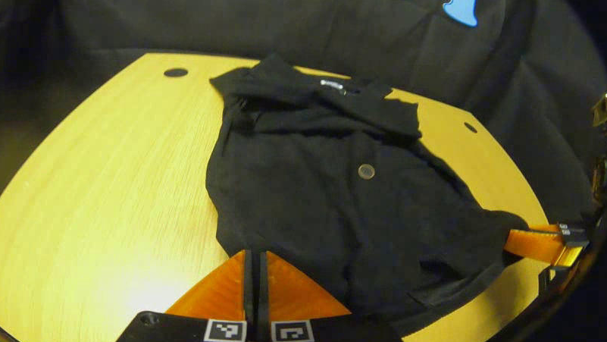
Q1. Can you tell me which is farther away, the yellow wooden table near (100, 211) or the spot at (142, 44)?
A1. the spot at (142, 44)

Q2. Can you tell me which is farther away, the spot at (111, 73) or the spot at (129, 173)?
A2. the spot at (111, 73)

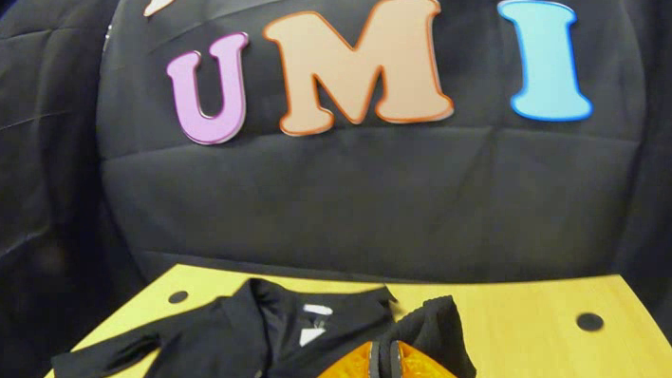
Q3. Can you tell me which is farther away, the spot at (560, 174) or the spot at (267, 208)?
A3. the spot at (267, 208)

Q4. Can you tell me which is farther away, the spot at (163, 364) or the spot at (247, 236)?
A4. the spot at (247, 236)

